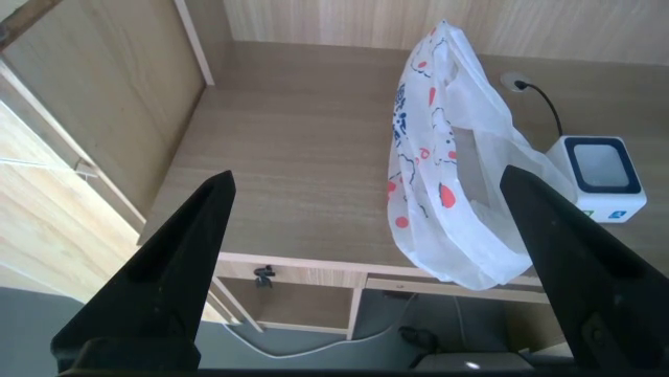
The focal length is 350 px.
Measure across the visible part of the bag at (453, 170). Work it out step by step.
Physical size ≈ 27.1 cm
Opposite edges: (396, 95), (528, 266)
Apparent size = sqrt((528 - 396)^2 + (266 - 95)^2) = 216 px
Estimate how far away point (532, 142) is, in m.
0.550
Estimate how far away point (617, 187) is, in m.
0.439
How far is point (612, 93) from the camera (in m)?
0.618
